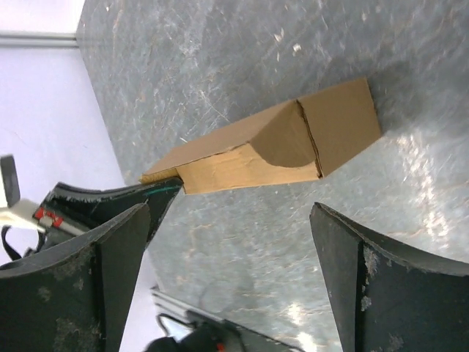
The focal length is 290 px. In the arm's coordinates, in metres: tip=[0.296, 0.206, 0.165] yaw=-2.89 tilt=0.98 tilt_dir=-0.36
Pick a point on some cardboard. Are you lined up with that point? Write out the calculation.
Cardboard: pixel (297, 141)
Where the gripper would land if lowered straight down: (299, 182)
Error right in the picture ≈ 0.001 m
Error up in the picture ≈ 0.029 m
Picture right, in the arm's axes = (cos(yaw), sin(yaw)) = (cos(-2.89), sin(-2.89)) = (-0.969, -0.249)
Picture up, in the arm's axes = (-sin(yaw), cos(yaw)) = (0.249, -0.969)
Move = error right * picture right + error up * picture up = 0.001 * (-0.969, -0.249) + 0.029 * (0.249, -0.969) = (0.006, -0.028) m
New position = tip + move = (0.296, 0.206) + (0.006, -0.028) = (0.302, 0.178) m
Length of the move = sqrt(0.006^2 + (-0.028)^2) = 0.029 m
Lined up (within 0.02 m)? 0.029 >= 0.02, so no
